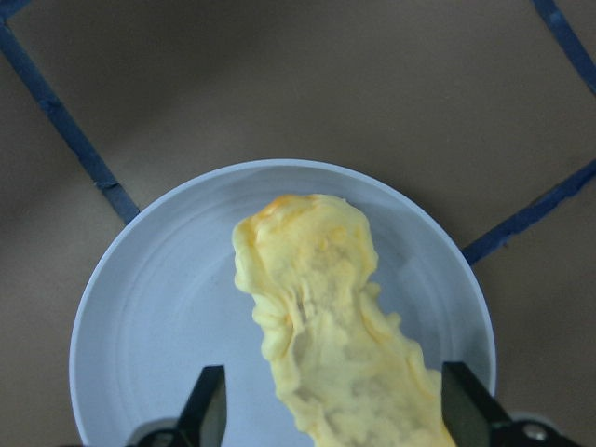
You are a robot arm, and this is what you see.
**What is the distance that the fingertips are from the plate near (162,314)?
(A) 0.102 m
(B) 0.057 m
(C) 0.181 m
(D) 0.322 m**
(A)

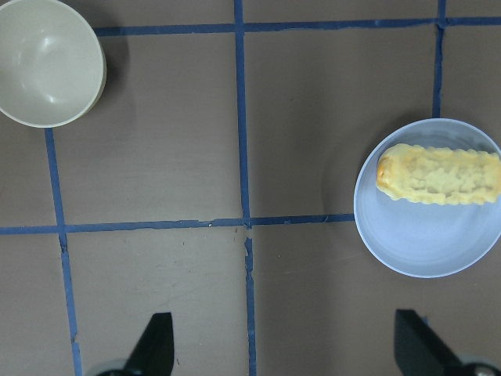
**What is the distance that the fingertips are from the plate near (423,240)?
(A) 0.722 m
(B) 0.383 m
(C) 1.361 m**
(B)

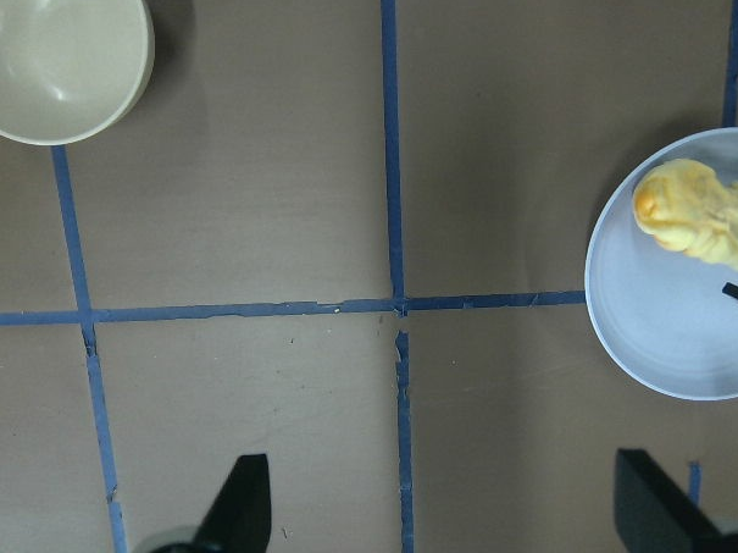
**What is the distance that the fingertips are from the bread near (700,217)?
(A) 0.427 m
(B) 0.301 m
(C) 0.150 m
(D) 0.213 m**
(B)

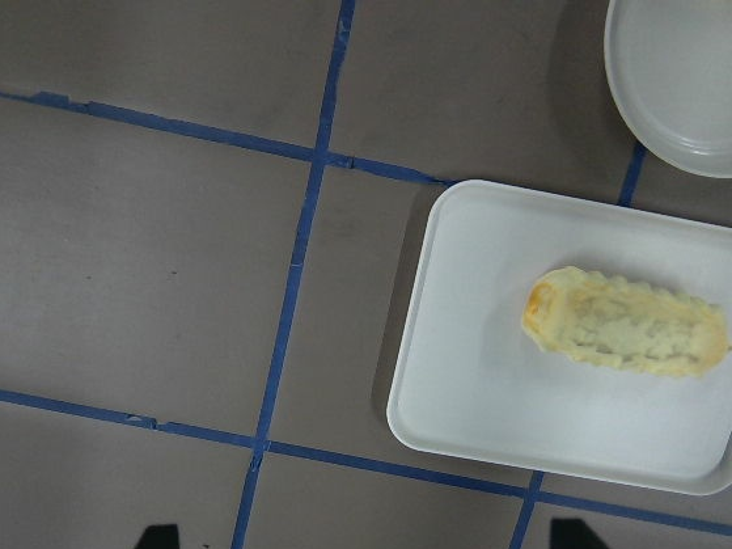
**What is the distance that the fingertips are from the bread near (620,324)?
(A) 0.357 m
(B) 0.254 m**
(A)

